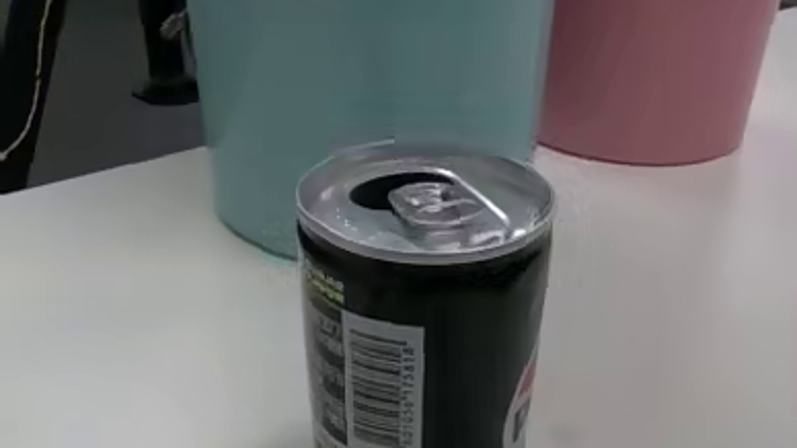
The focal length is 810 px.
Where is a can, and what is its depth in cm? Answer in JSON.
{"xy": [422, 303], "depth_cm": 14.7}
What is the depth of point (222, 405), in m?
0.26
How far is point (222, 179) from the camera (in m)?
0.34
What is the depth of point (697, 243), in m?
0.37
